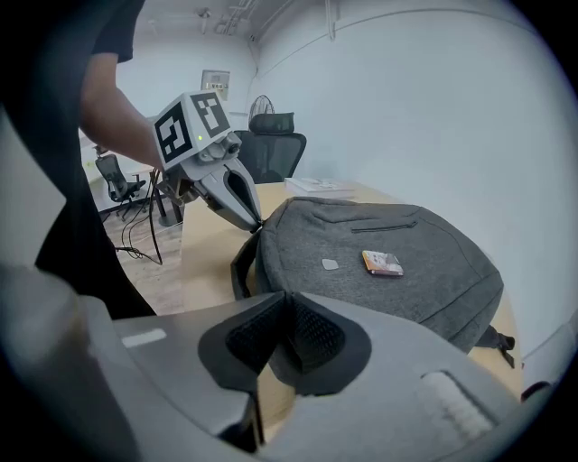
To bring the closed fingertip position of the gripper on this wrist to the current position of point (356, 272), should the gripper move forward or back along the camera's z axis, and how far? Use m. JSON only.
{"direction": "forward", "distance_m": 0.049}

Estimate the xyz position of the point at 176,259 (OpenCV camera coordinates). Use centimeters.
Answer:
(-96.4, 28.3, 95.9)

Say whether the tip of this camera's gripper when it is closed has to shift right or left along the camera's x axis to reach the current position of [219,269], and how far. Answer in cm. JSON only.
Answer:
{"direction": "left", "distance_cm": 9.2}

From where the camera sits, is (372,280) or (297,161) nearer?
(372,280)

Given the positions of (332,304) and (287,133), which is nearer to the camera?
(332,304)

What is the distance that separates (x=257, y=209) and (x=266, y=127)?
905 millimetres

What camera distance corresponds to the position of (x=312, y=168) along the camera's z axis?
4.145 ft

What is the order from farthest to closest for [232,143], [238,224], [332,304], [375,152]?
[375,152] → [238,224] → [232,143] → [332,304]

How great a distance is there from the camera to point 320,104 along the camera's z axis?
3.103 ft

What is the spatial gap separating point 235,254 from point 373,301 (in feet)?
0.66

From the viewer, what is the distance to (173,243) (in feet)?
3.60

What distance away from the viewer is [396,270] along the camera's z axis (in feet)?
0.50

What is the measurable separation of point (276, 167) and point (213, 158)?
32.65 inches

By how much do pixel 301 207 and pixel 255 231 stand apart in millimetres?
90

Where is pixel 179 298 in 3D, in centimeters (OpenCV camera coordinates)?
(-74.0, 48.4, 71.0)

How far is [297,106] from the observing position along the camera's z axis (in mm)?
1164

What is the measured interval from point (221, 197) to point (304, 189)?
1.084 ft

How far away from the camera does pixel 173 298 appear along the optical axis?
27.57 inches

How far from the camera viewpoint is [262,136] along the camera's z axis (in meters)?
0.87

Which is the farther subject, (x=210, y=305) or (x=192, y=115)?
(x=210, y=305)

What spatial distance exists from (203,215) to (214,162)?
0.19 meters

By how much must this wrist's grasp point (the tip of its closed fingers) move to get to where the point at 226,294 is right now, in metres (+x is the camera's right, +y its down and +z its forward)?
(-0.069, 0.030, 0.040)

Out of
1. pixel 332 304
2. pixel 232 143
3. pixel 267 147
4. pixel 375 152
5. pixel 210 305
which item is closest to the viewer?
pixel 332 304

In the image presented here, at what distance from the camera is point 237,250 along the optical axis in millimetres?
214

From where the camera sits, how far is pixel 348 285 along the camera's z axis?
0.473ft

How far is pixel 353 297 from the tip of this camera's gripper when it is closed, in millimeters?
88

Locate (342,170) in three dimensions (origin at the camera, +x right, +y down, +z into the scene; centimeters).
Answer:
(42.0, -43.7, 99.1)
